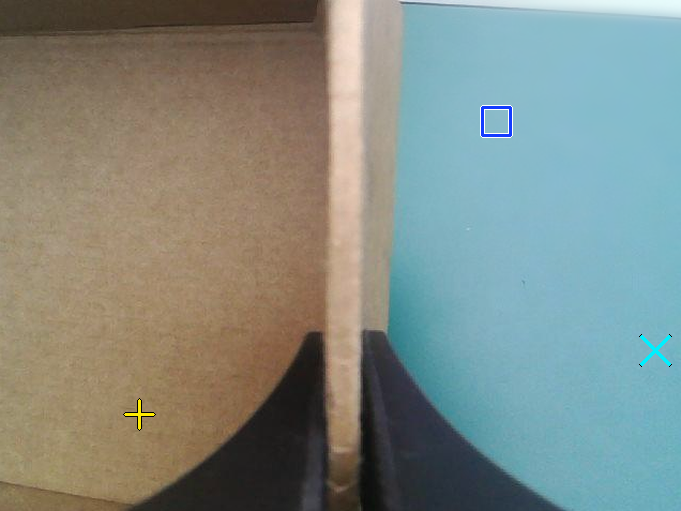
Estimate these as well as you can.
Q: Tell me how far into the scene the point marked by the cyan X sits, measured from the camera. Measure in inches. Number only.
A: 13.1
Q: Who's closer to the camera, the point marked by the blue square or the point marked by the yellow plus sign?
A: point marked by the yellow plus sign
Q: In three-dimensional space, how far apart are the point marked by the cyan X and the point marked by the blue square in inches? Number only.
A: 7.3
